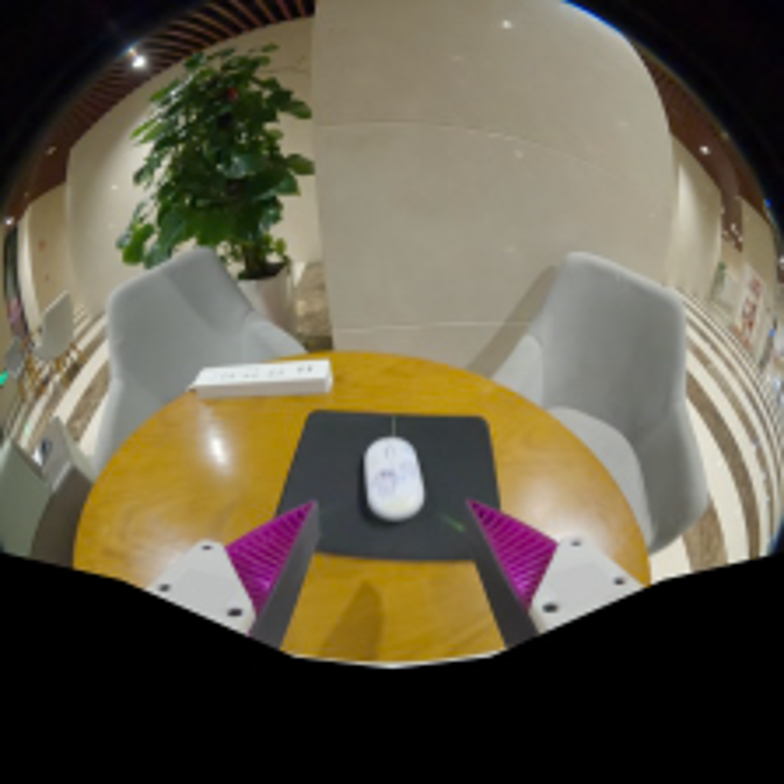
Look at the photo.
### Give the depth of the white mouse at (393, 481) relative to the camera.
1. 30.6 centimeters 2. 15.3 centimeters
1.

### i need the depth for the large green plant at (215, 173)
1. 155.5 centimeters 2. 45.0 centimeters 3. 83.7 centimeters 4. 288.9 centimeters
3.

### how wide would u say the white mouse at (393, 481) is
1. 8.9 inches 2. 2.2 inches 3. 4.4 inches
2.

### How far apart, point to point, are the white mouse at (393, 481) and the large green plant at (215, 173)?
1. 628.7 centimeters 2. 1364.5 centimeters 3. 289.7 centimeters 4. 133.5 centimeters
4.

